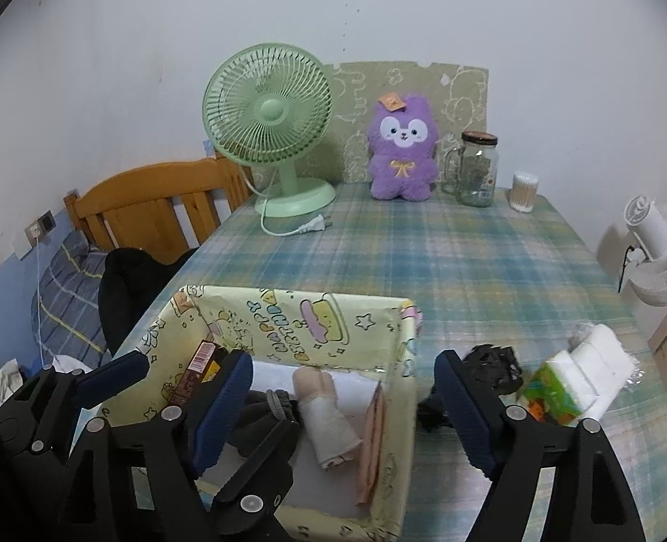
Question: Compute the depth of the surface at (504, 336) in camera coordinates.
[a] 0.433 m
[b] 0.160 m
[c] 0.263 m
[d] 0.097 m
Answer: c

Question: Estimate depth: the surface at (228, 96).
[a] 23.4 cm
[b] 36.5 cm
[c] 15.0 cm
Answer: b

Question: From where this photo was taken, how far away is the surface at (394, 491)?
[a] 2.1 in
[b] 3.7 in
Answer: b

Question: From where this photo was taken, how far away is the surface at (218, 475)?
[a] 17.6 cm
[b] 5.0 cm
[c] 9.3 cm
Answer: a

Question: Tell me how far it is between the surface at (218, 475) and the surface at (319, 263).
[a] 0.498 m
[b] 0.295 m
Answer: b

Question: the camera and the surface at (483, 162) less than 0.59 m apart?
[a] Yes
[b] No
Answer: a

